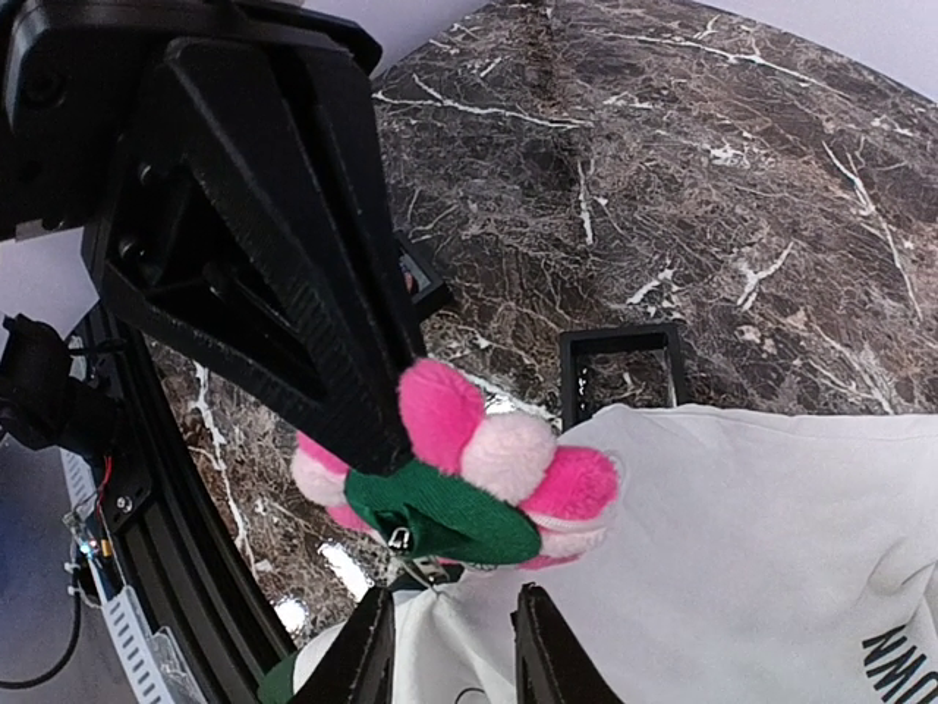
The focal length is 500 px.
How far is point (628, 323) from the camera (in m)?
0.296
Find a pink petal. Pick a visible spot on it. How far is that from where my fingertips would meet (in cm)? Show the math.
Where the fingertips would meet: pixel (457, 607), depth ≈ 9.4 cm
Pink petal: pixel (441, 407), depth ≈ 7.7 cm
Forward = object depth - fingertip depth = 7.7 - 9.4 = -1.7 cm
Right of the fingertips ≈ -0.2 cm
Down from the fingertips ≈ -4.4 cm
Distance = sqrt(forward^2 + right^2 + down^2) = sqrt((-1.7)^2 + (-0.2)^2 + (-4.4)^2) = 4.7 cm
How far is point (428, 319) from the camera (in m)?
0.342
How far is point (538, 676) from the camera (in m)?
0.070
